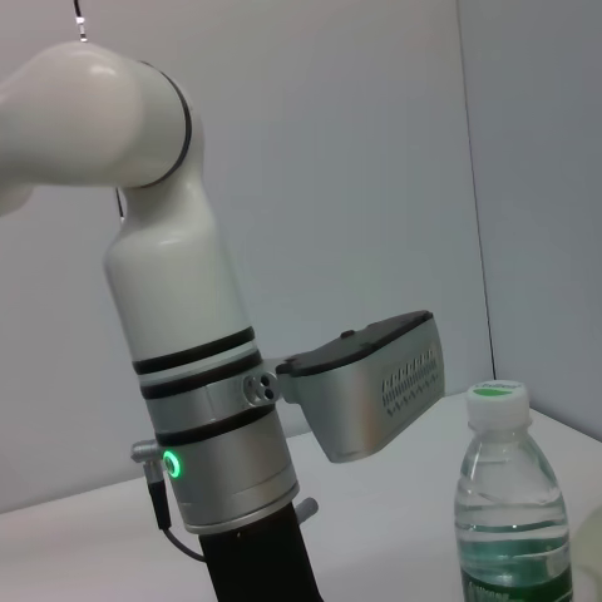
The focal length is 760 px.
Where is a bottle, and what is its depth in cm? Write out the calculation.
Location: (512, 532)
Endpoints: (456, 496), (560, 489)
Apparent size = sqrt((560 - 456)**2 + (496 - 489)**2) = 104 px
Real size ~ 5.5 cm
Distance from the camera = focal length * real size / apparent size = 760 * 5.5 / 104 = 40.2 cm
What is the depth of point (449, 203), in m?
0.903
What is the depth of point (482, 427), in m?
0.400
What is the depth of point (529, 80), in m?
0.749
